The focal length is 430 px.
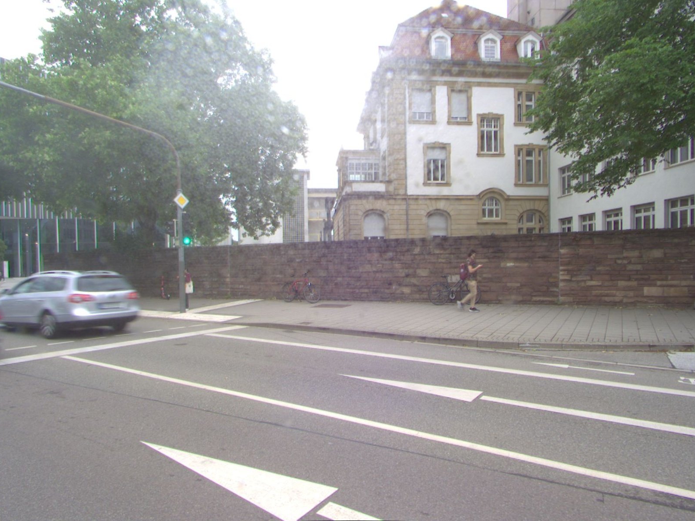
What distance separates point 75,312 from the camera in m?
9.21

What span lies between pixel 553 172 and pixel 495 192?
14.6 feet

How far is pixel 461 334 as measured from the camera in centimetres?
922

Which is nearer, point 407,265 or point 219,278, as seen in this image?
point 407,265

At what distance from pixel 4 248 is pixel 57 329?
42.6 meters

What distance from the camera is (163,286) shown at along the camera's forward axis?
20109 mm

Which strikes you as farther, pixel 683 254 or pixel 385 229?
pixel 385 229

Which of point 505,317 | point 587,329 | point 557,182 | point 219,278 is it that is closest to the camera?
point 587,329

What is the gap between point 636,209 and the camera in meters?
23.4

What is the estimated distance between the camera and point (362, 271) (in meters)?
16.2

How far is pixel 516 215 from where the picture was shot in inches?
1235

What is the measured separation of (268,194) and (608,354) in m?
20.4

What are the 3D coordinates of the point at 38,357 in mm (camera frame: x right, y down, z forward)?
(-5380, 1619, 7444)

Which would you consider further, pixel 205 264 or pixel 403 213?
pixel 403 213

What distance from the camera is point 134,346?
27.9 ft

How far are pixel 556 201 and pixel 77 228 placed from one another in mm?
60652

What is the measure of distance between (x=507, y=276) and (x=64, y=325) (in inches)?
491

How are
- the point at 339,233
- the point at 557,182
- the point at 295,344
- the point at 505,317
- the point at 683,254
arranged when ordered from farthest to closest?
the point at 339,233 → the point at 557,182 → the point at 683,254 → the point at 505,317 → the point at 295,344

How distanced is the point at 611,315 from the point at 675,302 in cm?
264

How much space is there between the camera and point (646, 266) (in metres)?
12.6

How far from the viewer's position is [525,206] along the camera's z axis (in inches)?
1239

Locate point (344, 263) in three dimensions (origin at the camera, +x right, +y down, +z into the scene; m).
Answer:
(-0.11, 0.10, 16.49)

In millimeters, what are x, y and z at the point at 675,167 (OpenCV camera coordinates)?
(15916, -4327, 20582)
